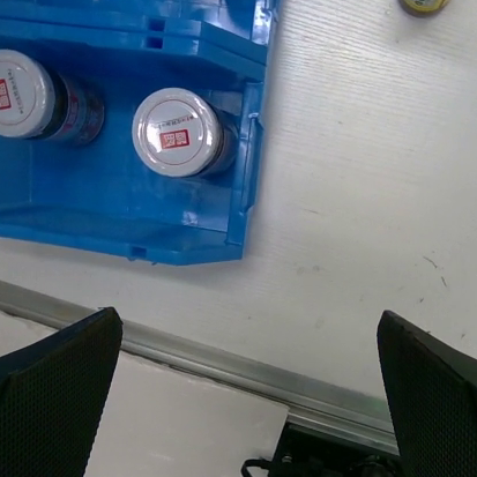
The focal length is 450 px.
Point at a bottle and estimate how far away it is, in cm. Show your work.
Position in the image: (21, 99)
Edges: (17, 137), (51, 71)
Apparent span = sqrt((51 - 17)**2 + (137 - 71)**2) = 74 px
Actual span ~ 5.6 cm
Depth = focal length * actual span / apparent span = 450 * 5.6 / 74 = 34.1 cm
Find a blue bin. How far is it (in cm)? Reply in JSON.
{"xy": [134, 39], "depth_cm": 29.6}
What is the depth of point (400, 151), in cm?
39.3
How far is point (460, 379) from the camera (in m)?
0.088
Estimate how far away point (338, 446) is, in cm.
45.1
